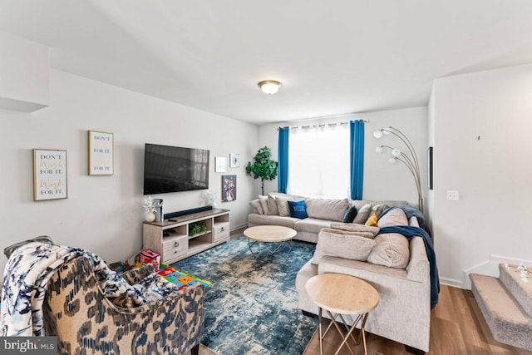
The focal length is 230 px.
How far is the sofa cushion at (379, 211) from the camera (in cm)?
431.6
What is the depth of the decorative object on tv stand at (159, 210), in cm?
372.5
